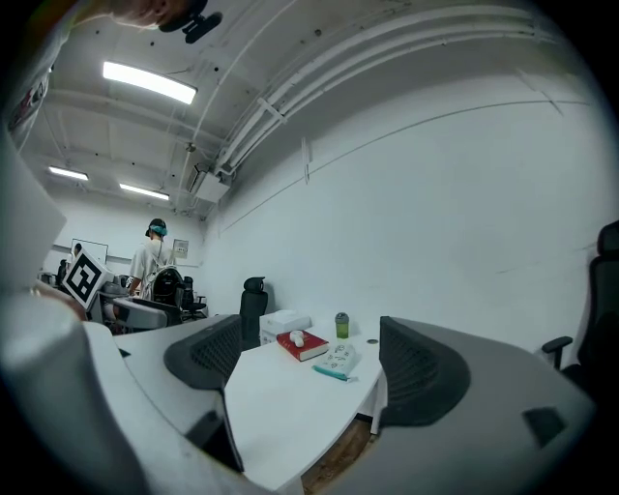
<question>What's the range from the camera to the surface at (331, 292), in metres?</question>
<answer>Around 1.067 metres.</answer>
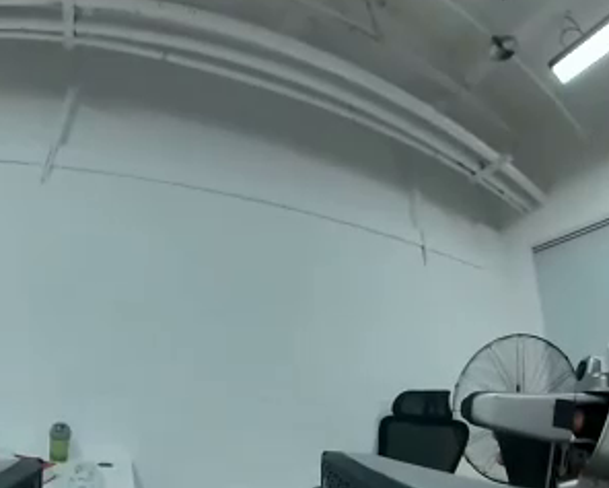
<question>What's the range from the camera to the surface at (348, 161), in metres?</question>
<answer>Around 2.451 metres.</answer>
